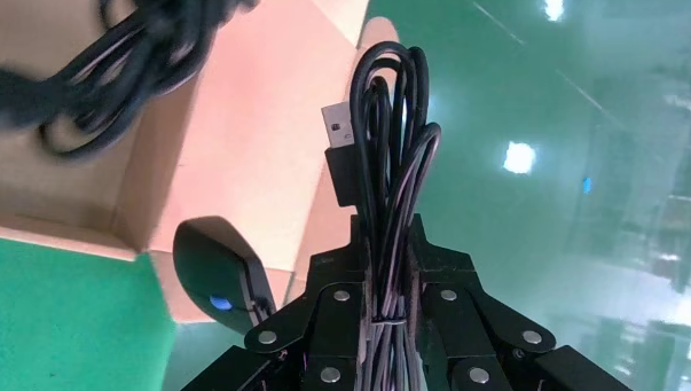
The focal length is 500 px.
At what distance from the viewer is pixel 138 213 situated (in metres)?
0.356

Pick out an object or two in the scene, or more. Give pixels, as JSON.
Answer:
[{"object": "black mouse", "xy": [217, 276]}]

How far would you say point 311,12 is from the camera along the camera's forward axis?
1.438 ft

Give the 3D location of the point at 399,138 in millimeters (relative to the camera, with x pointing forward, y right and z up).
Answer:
(143, 15, 16)

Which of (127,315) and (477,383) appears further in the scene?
(127,315)

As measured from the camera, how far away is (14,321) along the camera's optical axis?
13.01 inches

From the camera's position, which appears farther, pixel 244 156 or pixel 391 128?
pixel 244 156

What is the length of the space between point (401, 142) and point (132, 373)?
34.0 centimetres

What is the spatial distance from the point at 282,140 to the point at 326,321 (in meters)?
0.347

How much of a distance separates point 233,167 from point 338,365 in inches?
12.82

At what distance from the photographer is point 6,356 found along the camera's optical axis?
0.329 m

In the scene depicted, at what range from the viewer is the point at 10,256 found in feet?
1.070

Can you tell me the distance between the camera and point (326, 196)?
49.4 cm

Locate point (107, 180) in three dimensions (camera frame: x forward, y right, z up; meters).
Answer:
(0.363, -0.171, 0.010)

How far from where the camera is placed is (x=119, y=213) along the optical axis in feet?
1.205

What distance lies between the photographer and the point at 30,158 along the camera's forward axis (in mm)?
329

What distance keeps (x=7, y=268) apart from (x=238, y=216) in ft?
0.531

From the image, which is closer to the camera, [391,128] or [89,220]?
[391,128]
